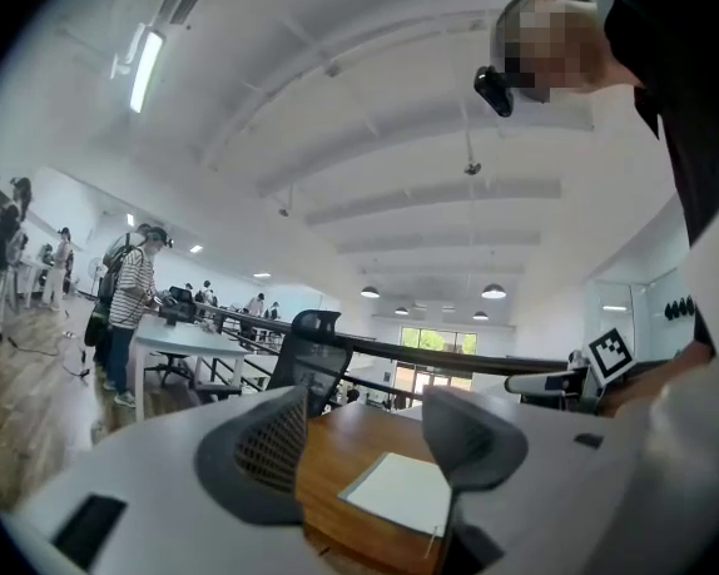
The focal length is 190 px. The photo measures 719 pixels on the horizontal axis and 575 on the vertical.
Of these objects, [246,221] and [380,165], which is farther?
[246,221]

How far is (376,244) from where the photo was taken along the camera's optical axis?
507.0cm

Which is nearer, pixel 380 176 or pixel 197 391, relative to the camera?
pixel 197 391

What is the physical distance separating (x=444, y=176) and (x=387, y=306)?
4059 mm

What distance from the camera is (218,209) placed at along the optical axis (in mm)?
3055

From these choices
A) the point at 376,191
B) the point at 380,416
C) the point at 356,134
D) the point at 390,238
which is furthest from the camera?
the point at 390,238

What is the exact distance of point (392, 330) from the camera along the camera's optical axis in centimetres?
560.9

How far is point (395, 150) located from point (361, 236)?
2.66 metres

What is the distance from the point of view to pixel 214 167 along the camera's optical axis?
2.70m

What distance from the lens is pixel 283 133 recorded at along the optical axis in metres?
2.26

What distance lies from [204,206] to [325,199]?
2.40 metres

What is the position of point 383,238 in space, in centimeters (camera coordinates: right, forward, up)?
(65.2, 497.6, 132.0)

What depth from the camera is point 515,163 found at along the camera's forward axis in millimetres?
2090

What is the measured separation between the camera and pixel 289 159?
9.121 ft

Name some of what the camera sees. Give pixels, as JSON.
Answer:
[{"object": "notebook", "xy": [397, 491]}]

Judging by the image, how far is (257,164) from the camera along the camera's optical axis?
2.86 metres

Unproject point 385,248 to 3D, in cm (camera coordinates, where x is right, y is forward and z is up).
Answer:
(67.8, 493.6, 103.7)

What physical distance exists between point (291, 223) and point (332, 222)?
110.8 centimetres
